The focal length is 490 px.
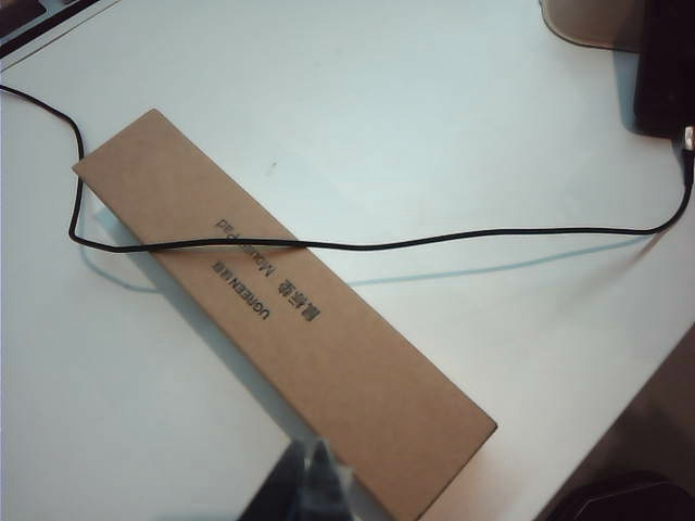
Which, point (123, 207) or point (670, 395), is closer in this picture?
point (123, 207)

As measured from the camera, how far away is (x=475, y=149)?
0.388 m

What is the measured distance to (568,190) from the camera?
369 mm

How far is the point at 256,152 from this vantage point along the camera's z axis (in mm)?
398

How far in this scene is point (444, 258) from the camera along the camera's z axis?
1.150 ft

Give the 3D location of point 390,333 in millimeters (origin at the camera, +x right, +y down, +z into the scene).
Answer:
(18, 38, 262)

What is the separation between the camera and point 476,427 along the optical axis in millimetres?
240

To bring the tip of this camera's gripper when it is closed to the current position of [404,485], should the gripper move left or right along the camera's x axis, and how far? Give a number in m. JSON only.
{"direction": "right", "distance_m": 0.031}

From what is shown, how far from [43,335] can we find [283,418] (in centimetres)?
17.8

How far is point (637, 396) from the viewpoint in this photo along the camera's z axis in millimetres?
313

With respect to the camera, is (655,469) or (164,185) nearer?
(164,185)

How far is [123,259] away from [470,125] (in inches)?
11.29

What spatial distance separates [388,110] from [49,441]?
13.34 inches

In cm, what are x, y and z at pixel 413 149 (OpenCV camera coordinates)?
(4.5, -9.0, 39.2)

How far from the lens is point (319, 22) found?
457 millimetres

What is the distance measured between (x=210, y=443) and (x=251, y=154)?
0.718ft

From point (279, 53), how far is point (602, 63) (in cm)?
27.8

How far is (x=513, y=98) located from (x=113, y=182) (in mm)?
310

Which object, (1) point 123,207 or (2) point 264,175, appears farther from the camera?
(2) point 264,175

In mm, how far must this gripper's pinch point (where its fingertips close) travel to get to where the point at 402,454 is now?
155

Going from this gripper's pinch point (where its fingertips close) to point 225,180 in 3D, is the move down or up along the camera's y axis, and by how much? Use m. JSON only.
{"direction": "up", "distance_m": 0.089}

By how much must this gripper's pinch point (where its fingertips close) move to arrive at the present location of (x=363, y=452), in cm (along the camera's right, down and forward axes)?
(1.2, 5.4, 14.3)

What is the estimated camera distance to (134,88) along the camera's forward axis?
43.4 centimetres

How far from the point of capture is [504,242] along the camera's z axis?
354mm

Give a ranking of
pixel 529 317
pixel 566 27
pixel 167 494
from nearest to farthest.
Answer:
pixel 167 494
pixel 529 317
pixel 566 27

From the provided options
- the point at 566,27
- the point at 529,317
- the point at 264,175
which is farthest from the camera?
the point at 566,27

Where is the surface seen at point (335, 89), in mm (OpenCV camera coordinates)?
(-19, -147, 422)
